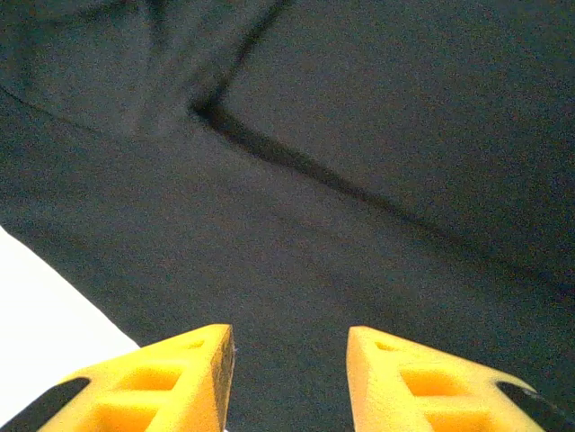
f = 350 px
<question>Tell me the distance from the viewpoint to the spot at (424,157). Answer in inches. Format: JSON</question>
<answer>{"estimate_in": 6.6}</answer>
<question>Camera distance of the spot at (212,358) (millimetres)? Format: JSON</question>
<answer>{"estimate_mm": 72}</answer>
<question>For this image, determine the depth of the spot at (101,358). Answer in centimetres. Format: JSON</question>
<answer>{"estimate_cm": 22.4}</answer>
